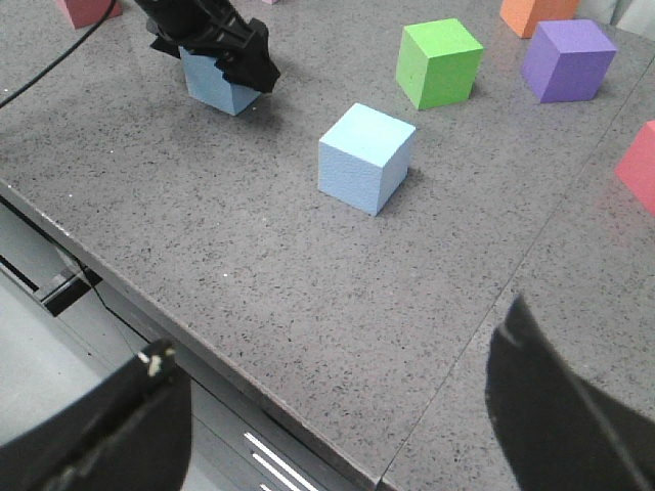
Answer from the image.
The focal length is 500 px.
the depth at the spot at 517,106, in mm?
538

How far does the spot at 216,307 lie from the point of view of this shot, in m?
0.375

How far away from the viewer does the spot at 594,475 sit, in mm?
72

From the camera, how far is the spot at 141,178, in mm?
455

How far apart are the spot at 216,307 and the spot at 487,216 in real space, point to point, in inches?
9.5

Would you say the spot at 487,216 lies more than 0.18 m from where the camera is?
yes

